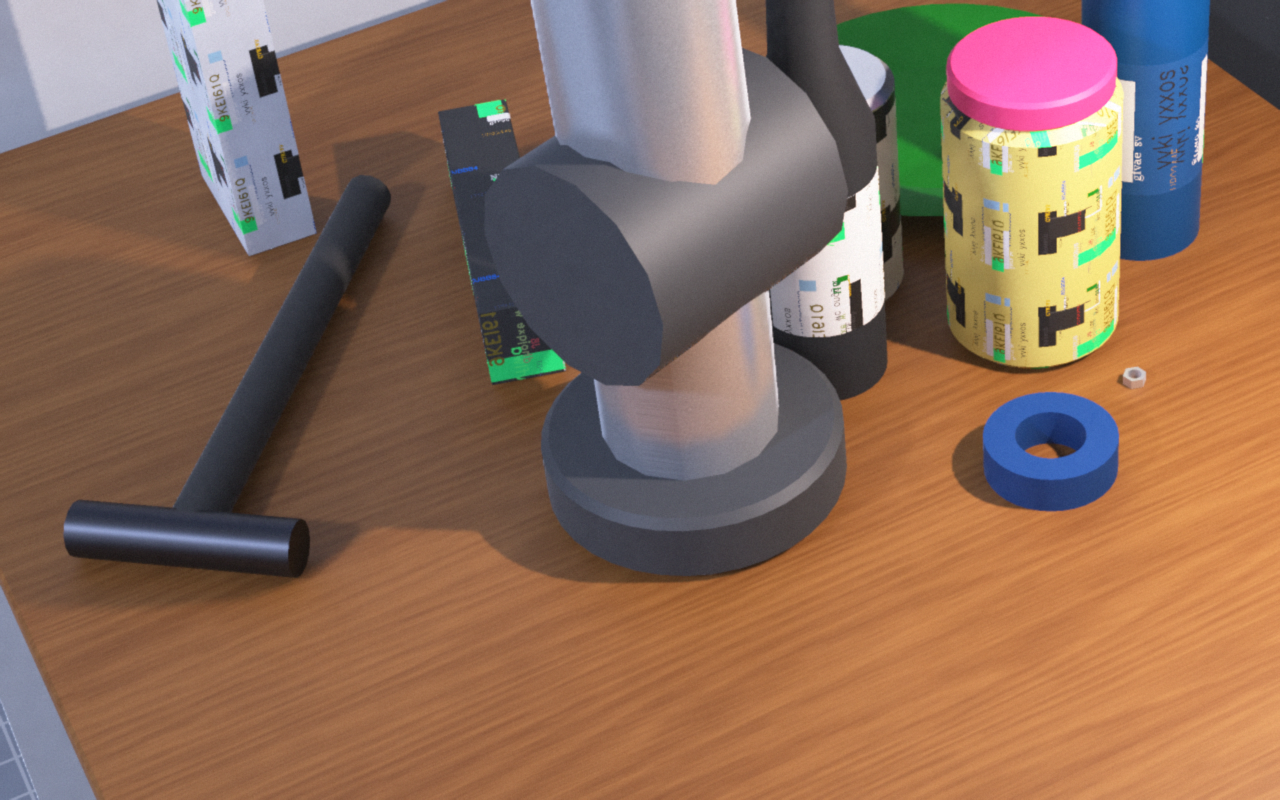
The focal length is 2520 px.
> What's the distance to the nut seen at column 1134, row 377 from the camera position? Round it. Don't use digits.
one hundred nineteen centimetres
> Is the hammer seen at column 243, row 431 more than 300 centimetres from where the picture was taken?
nope
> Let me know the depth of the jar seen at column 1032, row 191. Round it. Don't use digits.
one hundred thirteen centimetres
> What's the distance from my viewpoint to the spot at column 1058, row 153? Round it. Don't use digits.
one hundred twelve centimetres
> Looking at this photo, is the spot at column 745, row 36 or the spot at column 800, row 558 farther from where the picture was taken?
the spot at column 745, row 36
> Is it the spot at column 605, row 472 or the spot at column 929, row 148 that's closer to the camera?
the spot at column 605, row 472
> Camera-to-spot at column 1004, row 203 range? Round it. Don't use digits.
one hundred fourteen centimetres
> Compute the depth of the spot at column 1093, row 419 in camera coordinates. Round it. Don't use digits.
one hundred fourteen centimetres
